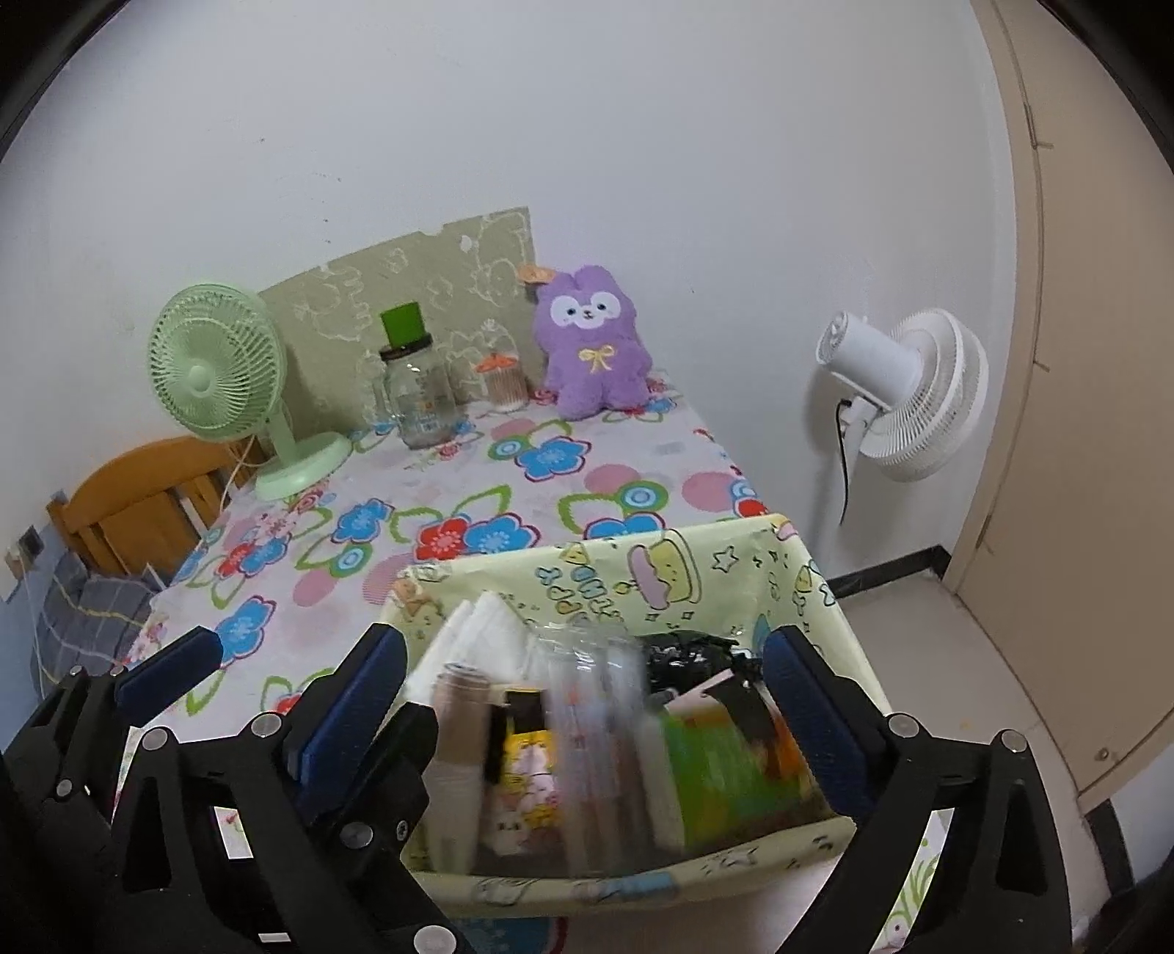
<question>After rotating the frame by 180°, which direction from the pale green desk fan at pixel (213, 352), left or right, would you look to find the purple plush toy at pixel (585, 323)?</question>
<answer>left</answer>
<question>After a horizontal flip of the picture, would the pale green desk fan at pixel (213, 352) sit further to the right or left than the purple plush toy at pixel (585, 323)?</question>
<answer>right</answer>
